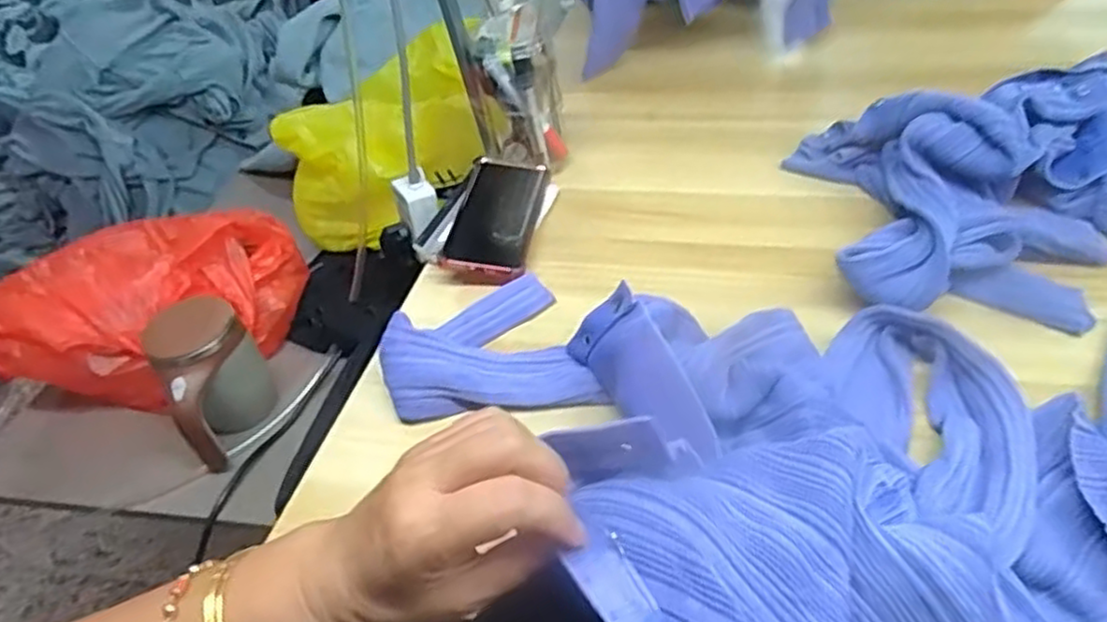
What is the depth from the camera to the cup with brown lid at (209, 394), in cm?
74.0
